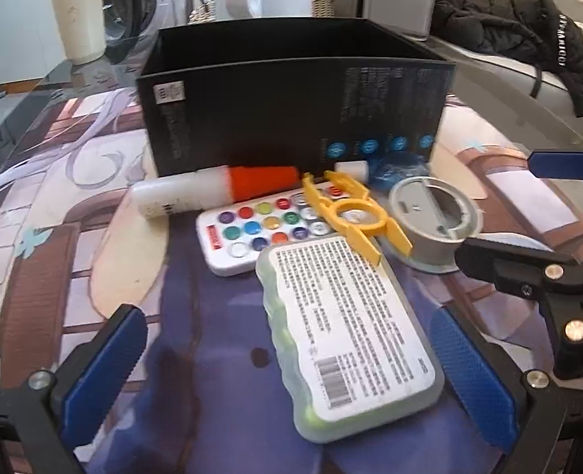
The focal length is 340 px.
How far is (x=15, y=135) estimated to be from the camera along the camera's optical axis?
244 mm

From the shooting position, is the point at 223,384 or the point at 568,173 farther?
the point at 568,173

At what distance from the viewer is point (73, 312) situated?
0.421ft

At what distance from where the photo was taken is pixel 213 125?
156mm

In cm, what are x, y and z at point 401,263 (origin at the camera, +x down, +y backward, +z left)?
(1.3, -15.5, -5.2)

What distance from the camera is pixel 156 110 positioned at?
141mm

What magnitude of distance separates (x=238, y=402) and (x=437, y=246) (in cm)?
10.6

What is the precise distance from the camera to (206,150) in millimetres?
164

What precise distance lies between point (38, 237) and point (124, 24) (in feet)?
4.239

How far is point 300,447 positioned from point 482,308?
0.330 feet

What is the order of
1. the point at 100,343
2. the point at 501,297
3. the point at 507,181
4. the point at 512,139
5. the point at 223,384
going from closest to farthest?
the point at 100,343, the point at 223,384, the point at 501,297, the point at 507,181, the point at 512,139

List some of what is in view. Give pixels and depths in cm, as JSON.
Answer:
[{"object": "white label", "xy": [347, 338], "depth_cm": 11.1}, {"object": "orange cap", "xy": [261, 182], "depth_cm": 17.0}, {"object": "open black box", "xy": [292, 102], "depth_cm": 15.8}, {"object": "paint palette", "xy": [259, 228], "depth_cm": 16.0}]

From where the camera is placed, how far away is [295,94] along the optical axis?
155mm

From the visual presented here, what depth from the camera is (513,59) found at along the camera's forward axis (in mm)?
814

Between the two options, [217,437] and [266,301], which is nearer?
[217,437]

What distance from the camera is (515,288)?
105 millimetres

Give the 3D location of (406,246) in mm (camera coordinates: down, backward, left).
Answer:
(5, -137, -48)
